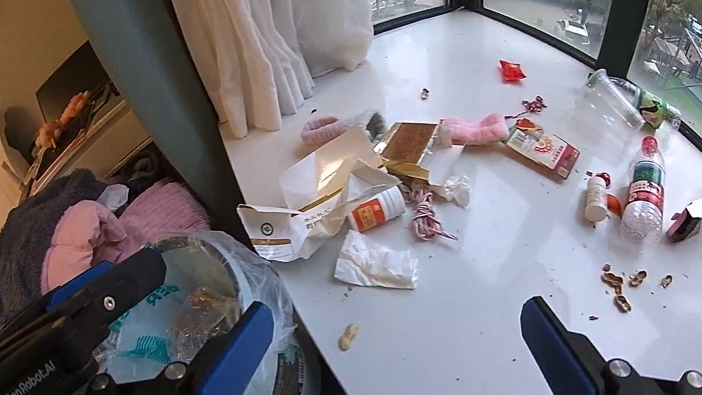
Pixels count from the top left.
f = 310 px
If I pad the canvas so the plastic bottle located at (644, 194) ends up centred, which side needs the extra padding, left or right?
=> right
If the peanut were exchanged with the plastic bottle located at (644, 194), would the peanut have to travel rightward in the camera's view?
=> yes
